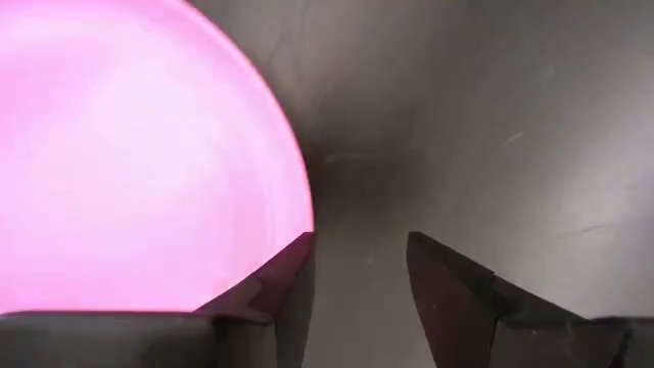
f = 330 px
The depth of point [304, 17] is 14.5 centimeters.
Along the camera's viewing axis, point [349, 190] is 16.1 centimeters out.
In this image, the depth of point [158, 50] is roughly 14.1 centimeters.
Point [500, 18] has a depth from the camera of 15.2 centimeters.
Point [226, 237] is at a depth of 15.8 centimeters.
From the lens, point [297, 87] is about 15.0 centimeters away.
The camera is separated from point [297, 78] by 14.9 centimeters.
